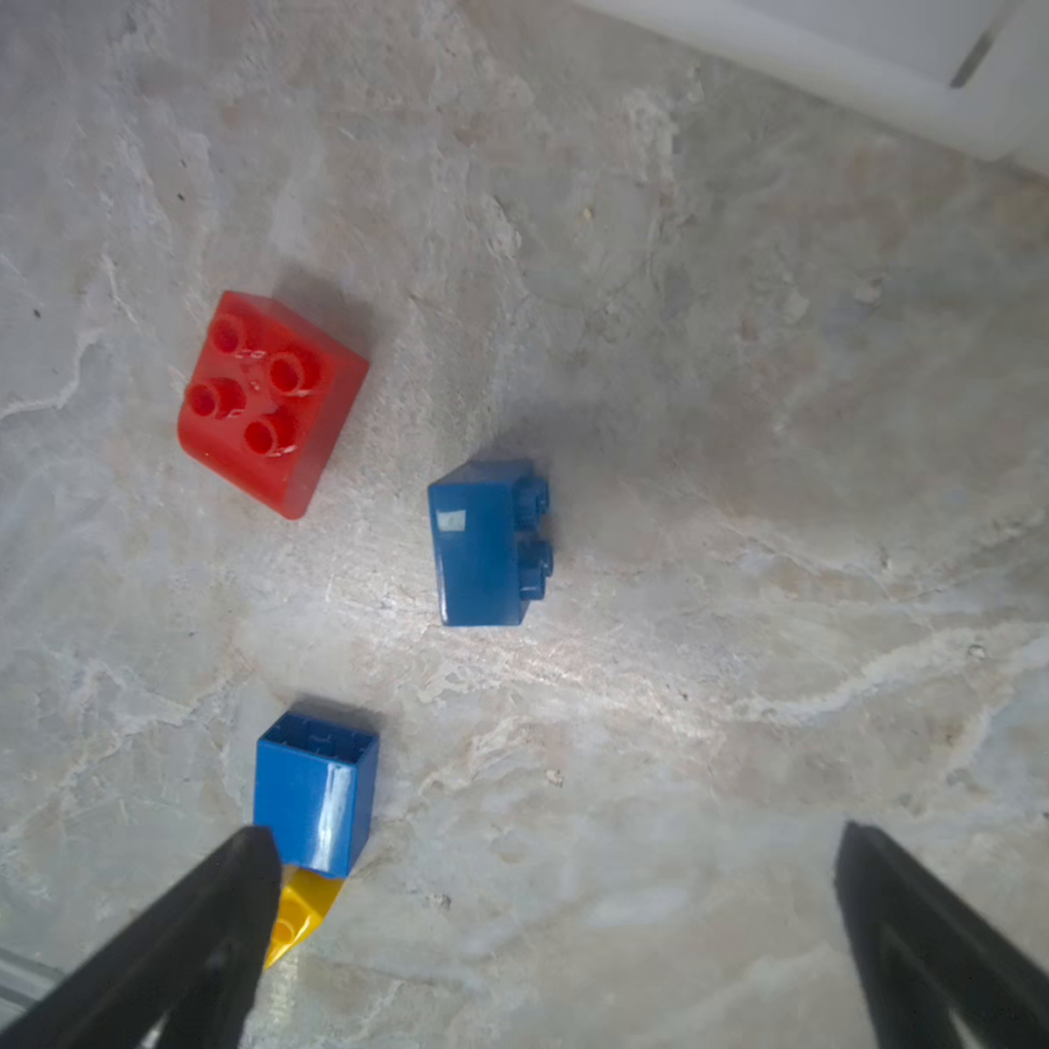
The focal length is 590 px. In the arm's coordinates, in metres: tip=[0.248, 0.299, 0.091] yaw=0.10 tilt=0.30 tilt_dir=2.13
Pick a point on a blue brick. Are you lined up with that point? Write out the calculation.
Blue brick: pixel (314, 777)
Spot straight below the gripper: (593, 654)
Gap right in the image ≈ -0.080 m
Gap up in the image ≈ -0.033 m
Image right, in the arm's axes = (cos(yaw), sin(yaw)) = (cos(0.10), sin(0.10)) = (0.995, 0.100)
Image up, in the arm's axes = (-sin(yaw), cos(yaw)) = (-0.100, 0.995)
Move = gap right * image right + gap up * image up = -0.080 * (0.995, 0.100) + (-0.033) * (-0.100, 0.995) = (-0.076, -0.041) m
New position = tip + move = (0.248, 0.299) + (-0.076, -0.041) = (0.172, 0.258) m
Distance to move = sqrt((-0.076)^2 + (-0.041)^2) = 0.086 m
Lined up (within 0.02 m)? 0.086 >= 0.02, so no
